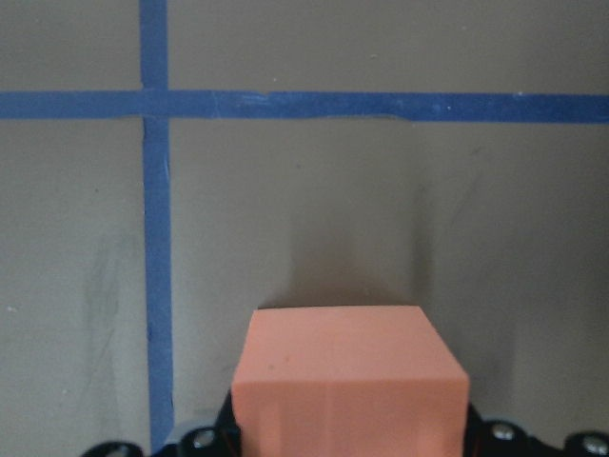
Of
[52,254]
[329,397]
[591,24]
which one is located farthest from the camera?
[52,254]

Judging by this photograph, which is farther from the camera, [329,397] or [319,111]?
[319,111]

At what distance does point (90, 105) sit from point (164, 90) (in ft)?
0.09

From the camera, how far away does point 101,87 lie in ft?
0.54

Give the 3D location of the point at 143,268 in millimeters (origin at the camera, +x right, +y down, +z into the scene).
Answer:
(-63, 15, 171)

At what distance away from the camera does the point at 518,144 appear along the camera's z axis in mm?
157

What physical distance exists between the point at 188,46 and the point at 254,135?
4.0 centimetres

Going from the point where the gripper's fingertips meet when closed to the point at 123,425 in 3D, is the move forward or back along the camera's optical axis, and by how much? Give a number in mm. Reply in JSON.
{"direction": "forward", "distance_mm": 20}

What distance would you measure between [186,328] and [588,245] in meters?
0.15

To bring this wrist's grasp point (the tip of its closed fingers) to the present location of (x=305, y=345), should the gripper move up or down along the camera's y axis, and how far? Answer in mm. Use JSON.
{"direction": "up", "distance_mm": 23}

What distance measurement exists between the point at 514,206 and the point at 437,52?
0.06 metres

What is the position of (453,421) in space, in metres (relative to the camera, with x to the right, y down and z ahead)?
(0.038, 0.049, 0.114)

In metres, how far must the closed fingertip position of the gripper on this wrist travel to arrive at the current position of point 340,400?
0.05

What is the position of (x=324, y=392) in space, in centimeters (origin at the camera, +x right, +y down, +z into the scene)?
(0.5, 4.2, 11.3)

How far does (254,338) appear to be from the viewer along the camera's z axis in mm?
138

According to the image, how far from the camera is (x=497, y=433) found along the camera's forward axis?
10.7 cm

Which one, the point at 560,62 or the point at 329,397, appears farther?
the point at 560,62

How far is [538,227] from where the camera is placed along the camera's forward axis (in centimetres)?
16.1

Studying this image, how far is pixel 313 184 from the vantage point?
16.3 centimetres

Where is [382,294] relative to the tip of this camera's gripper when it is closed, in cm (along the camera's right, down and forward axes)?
(1.7, -3.3, 0.7)

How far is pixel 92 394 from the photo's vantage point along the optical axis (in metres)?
0.18

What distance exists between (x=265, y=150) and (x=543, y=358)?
131 mm

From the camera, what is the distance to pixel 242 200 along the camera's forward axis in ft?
0.54

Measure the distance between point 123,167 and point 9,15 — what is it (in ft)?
0.23

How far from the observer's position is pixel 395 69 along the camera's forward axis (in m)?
0.16

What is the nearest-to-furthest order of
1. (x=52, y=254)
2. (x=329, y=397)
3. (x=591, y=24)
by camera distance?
(x=329, y=397) → (x=591, y=24) → (x=52, y=254)

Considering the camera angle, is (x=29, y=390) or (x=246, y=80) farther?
(x=29, y=390)
